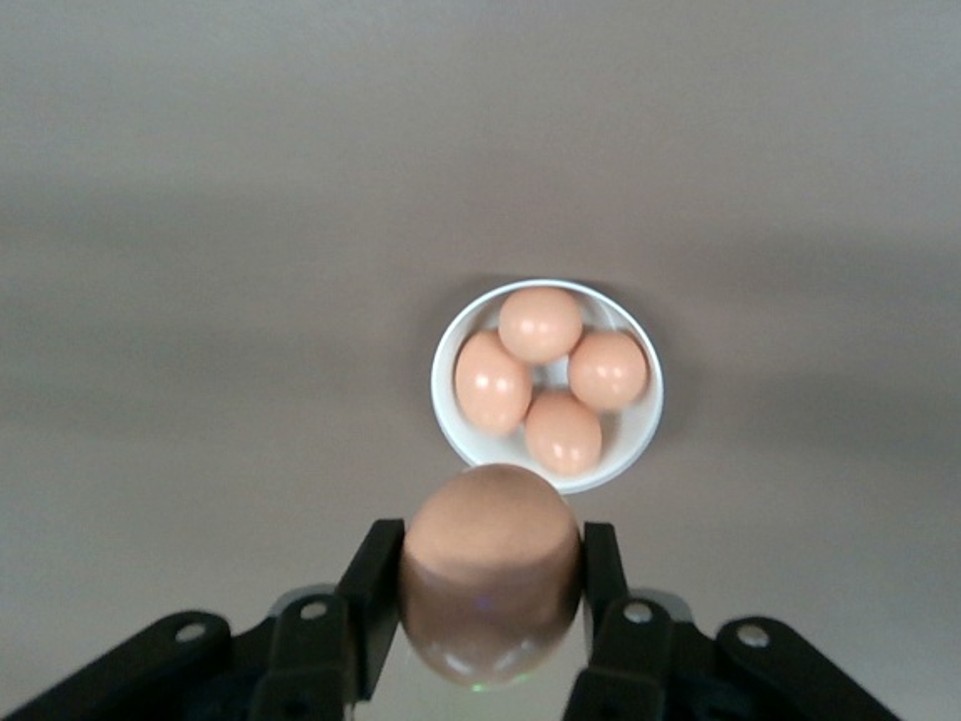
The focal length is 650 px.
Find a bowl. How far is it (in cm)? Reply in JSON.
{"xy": [629, 429], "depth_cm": 34.8}
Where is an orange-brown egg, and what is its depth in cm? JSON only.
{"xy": [607, 365], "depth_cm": 32.7}
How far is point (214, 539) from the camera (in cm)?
44.1
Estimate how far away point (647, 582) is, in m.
0.425
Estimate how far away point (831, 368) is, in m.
0.366
